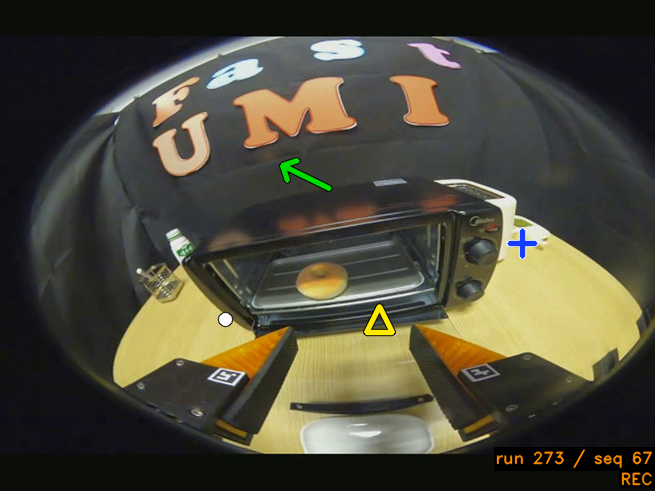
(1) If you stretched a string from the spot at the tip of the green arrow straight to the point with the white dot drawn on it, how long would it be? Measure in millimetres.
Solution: 652 millimetres.
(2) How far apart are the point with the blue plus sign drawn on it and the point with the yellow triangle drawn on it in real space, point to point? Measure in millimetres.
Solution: 413 millimetres.
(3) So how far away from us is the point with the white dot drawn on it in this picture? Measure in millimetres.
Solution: 385 millimetres.
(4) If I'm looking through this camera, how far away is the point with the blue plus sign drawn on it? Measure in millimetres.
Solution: 368 millimetres.
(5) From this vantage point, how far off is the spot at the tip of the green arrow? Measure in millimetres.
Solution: 788 millimetres.
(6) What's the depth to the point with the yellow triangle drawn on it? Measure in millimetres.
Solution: 268 millimetres.
